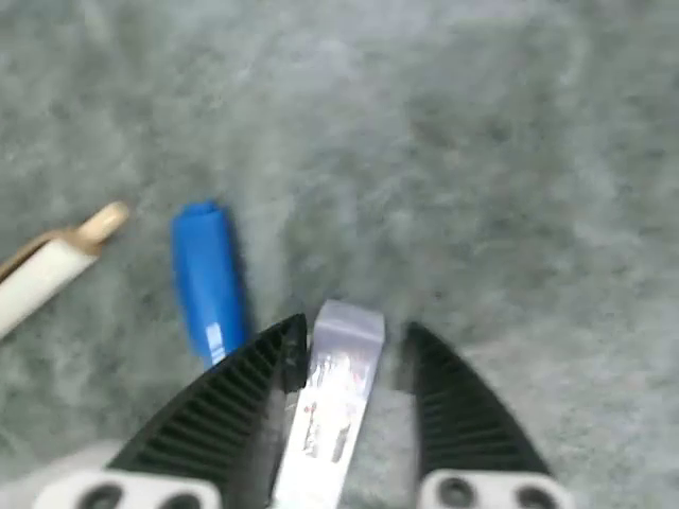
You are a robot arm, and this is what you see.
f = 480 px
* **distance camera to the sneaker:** sneaker not visible
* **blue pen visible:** 1
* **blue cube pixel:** not found
